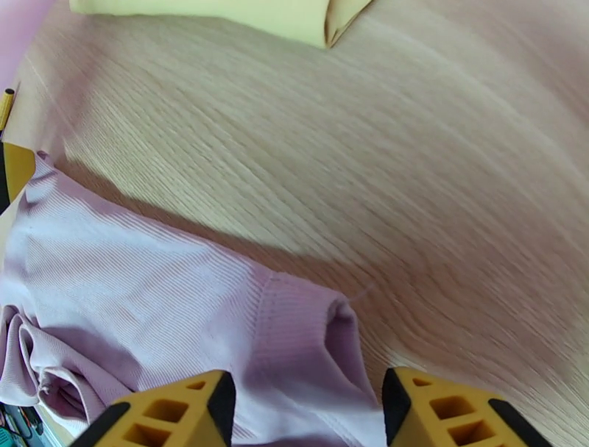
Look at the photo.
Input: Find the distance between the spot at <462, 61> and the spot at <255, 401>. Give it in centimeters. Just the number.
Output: 15.2
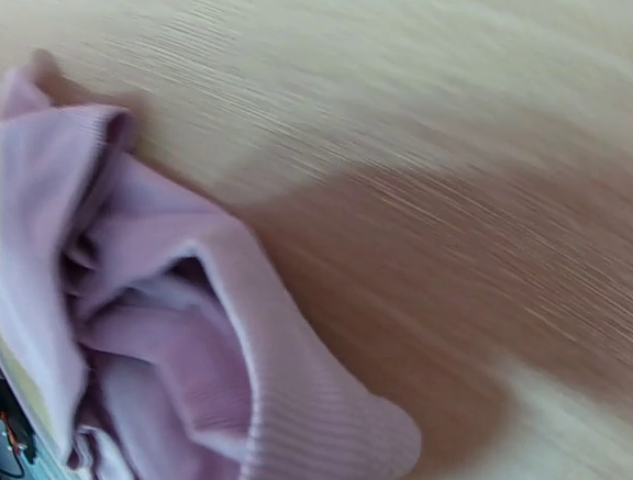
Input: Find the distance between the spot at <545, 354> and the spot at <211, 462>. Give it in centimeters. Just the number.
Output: 14.5
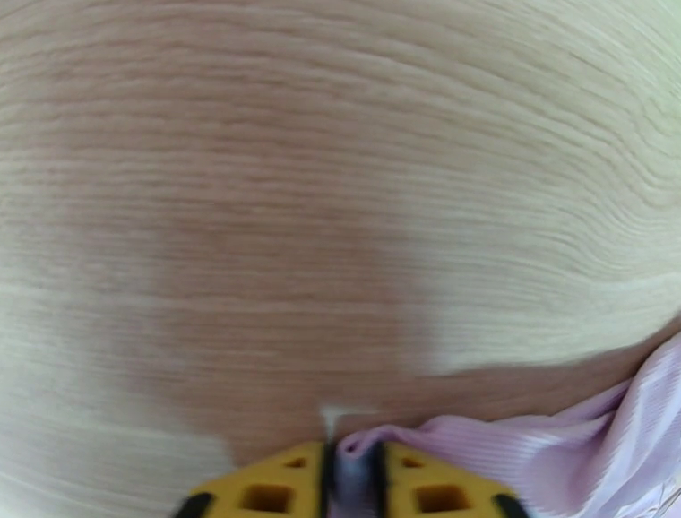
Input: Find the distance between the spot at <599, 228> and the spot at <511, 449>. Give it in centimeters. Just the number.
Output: 6.2
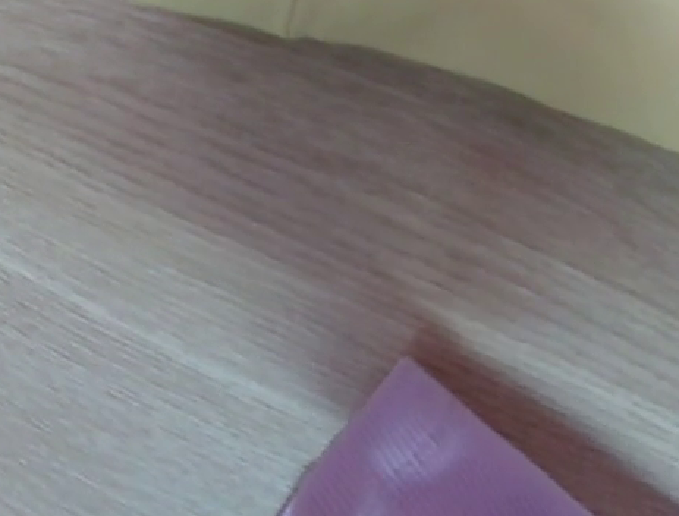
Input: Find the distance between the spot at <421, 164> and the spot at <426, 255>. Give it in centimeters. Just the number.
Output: 2.0
